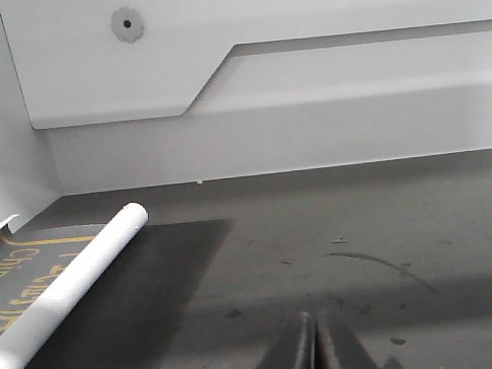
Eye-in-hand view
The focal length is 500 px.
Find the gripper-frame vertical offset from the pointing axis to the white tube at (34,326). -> Down 7.0 inches
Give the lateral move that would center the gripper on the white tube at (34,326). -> Left 9.4 inches
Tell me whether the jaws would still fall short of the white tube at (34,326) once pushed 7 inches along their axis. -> Yes
